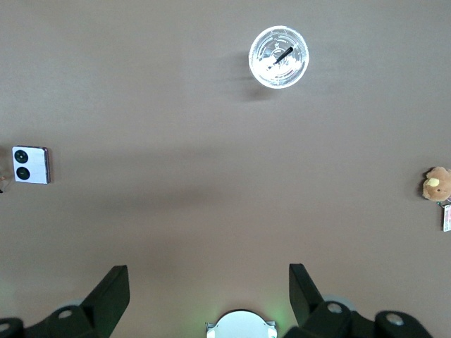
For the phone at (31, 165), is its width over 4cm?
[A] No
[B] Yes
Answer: [B]
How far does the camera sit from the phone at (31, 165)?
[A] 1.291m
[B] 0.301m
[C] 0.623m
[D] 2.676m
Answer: [C]
